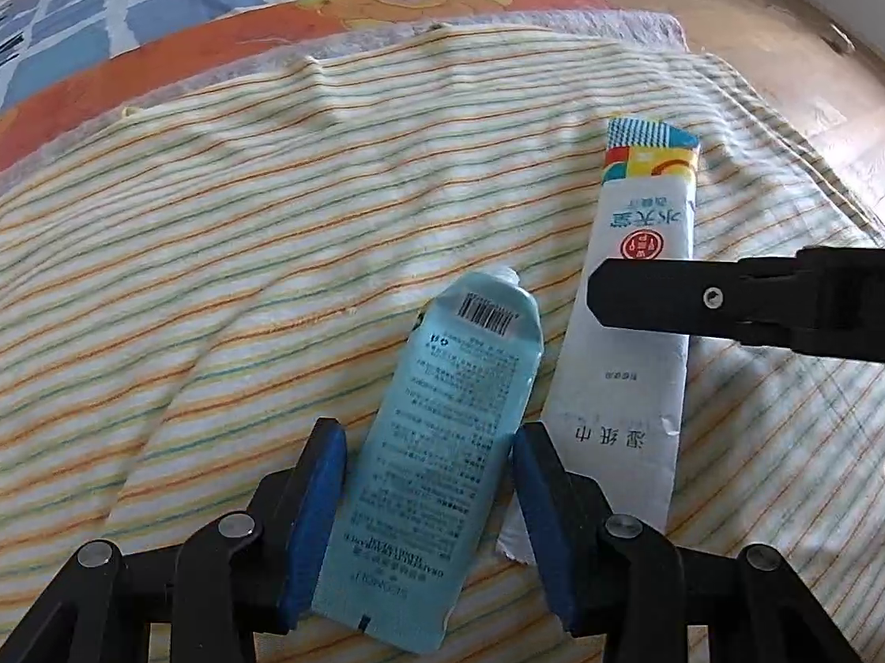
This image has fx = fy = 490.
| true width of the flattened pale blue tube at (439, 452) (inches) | 1.4 |
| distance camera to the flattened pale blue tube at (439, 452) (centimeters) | 11.7 |
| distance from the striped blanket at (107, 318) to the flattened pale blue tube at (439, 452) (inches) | 4.6 |
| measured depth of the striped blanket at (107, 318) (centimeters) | 13.9 |
